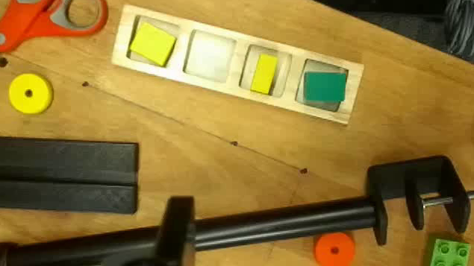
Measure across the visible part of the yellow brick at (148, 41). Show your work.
Physical span ≈ 3.4 cm
Opposite edges: (135, 35), (170, 52)
Span in the image = sqrt((170 - 135)^2 + (52 - 35)^2) = 39 px
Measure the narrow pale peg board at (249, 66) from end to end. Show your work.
Physical span ≈ 21.7 cm
Opposite edges: (116, 33), (356, 94)
Span in the image = sqrt((356 - 116)^2 + (94 - 33)^2) = 248 px
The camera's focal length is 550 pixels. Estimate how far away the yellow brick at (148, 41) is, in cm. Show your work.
Distance from the camera = focal length * physical span / span in the image = 550 * 3.4 / 39 = 47.9 cm
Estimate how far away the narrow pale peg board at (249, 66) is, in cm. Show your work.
Distance from the camera = focal length * physical span / span in the image = 550 * 21.7 / 248 = 48.1 cm
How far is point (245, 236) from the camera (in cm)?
46.0
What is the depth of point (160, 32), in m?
0.475
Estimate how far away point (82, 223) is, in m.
0.506
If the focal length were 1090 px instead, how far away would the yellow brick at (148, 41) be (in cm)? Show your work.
Distance from the camera = focal length * physical span / span in the image = 1090 * 3.4 / 39 = 95.0 cm
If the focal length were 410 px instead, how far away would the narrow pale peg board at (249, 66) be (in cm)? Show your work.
Distance from the camera = focal length * physical span / span in the image = 410 * 21.7 / 248 = 35.9 cm
